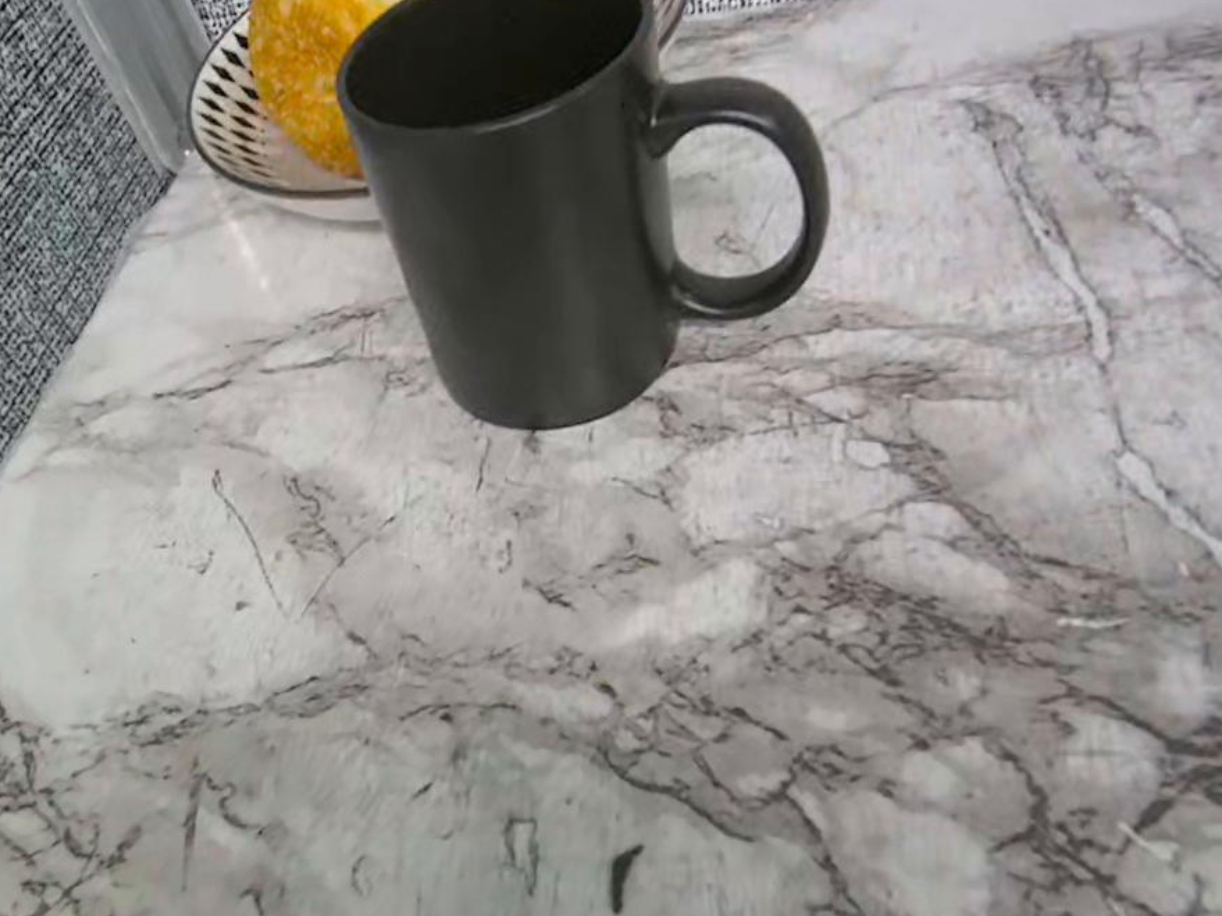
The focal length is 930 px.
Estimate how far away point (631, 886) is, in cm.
19.4
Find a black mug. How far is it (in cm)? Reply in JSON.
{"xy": [538, 209], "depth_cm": 22.7}
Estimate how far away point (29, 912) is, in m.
0.219
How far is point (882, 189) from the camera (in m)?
0.302
